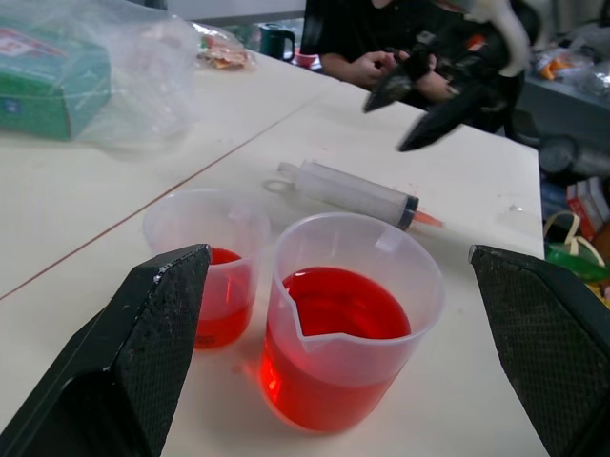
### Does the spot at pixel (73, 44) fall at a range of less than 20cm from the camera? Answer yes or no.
No

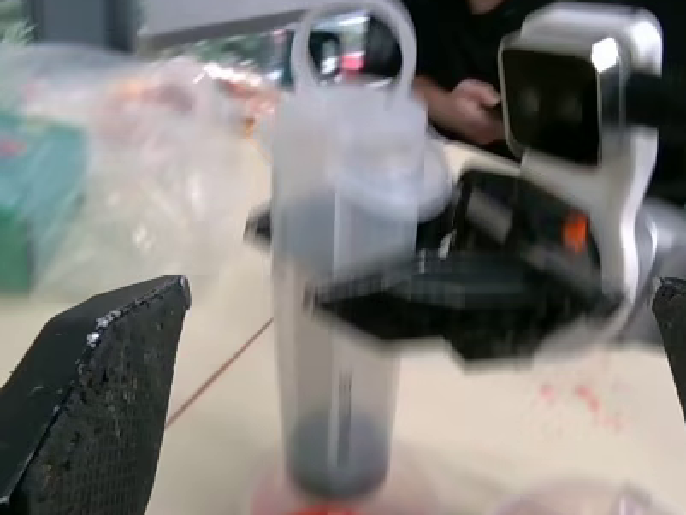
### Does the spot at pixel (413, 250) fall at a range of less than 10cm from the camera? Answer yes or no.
No

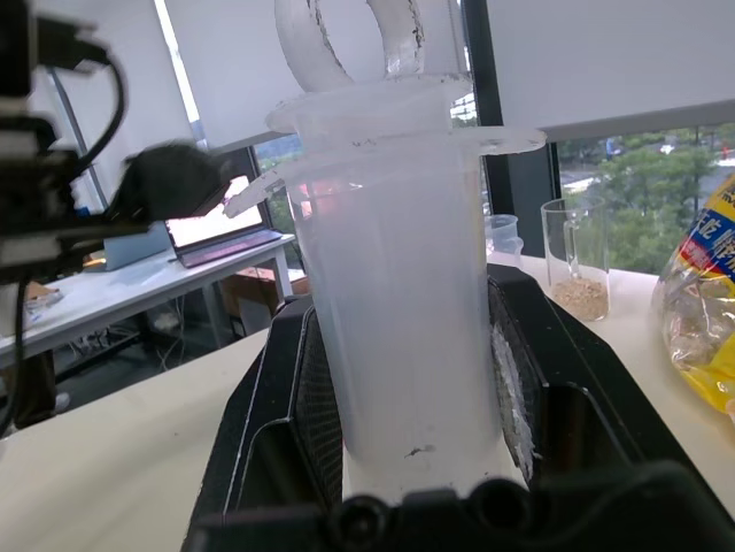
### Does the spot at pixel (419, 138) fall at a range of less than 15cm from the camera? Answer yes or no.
Yes

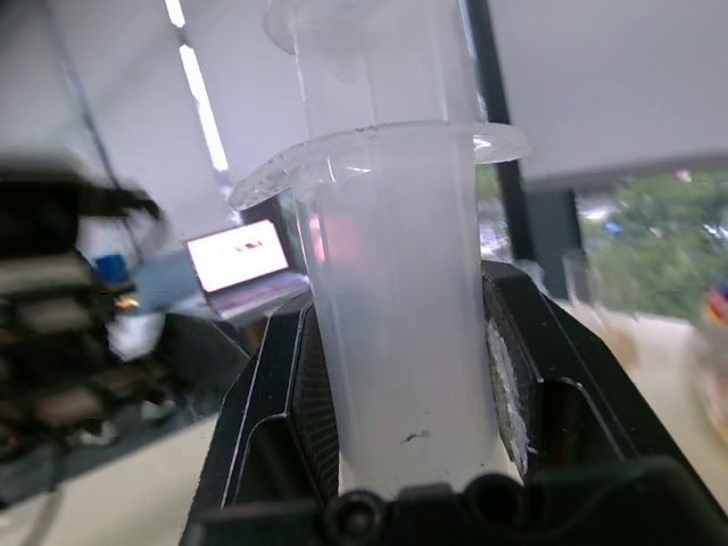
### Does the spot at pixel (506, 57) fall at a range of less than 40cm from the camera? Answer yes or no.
No

